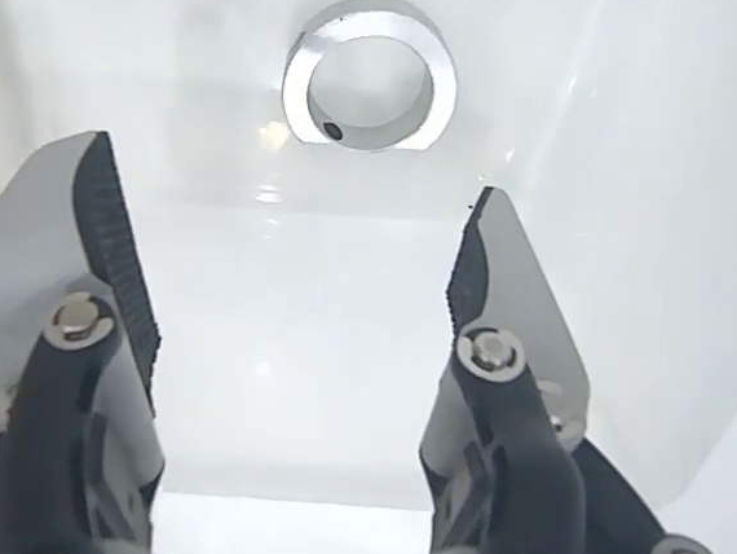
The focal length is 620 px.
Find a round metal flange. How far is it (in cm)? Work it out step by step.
Position in the image: (367, 17)
Edges: (283, 73), (455, 73)
Size in pixels = 455 - 283 = 172 px
Actual size ~ 4.8 cm
Depth = focal length * actual size / size in pixels = 620 * 4.8 / 172 = 17.3 cm
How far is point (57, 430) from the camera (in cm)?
7.4
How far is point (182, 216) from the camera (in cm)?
22.0
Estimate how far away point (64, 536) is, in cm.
6.4
